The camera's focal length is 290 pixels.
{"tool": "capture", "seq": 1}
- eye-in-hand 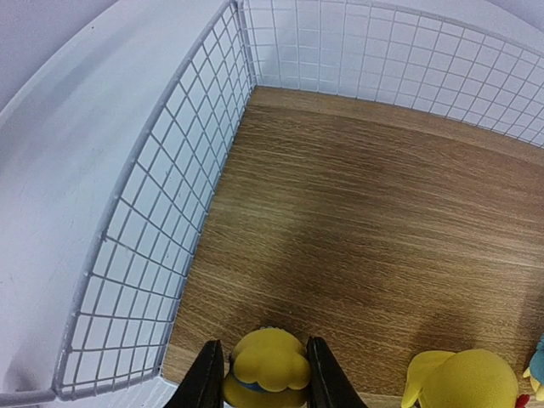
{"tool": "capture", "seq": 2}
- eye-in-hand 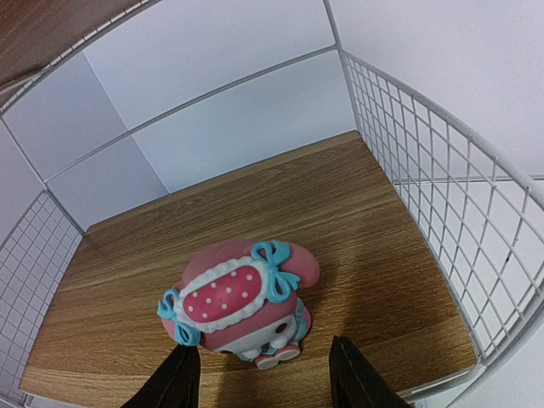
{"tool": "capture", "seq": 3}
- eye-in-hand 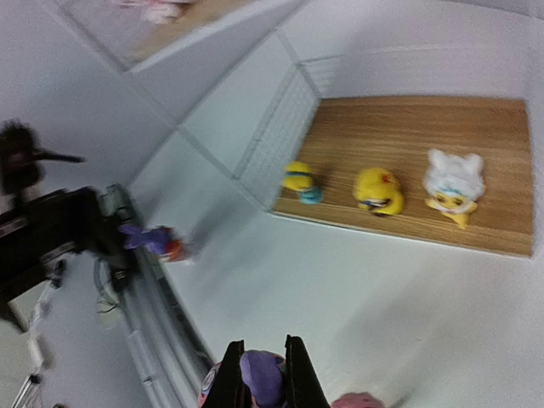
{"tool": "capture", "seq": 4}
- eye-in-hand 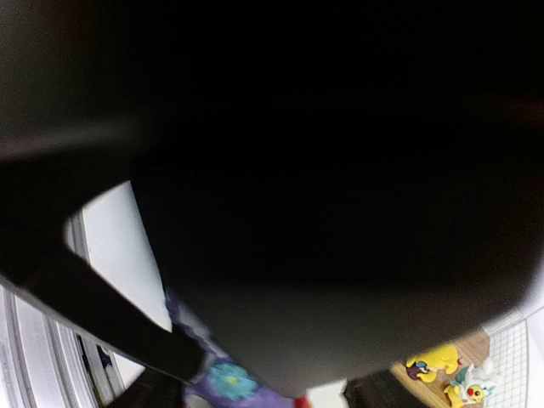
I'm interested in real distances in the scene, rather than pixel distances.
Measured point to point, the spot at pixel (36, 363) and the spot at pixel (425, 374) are 34.0 centimeters apart.
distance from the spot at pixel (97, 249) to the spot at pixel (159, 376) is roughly 18.8 centimeters
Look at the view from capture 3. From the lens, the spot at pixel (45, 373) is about 49.4 centimeters away.
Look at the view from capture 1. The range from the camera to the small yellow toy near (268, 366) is 7.8 centimeters.
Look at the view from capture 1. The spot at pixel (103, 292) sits 8.4 centimeters from the camera.
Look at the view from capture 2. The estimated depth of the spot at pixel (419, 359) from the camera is 8.9 centimeters.
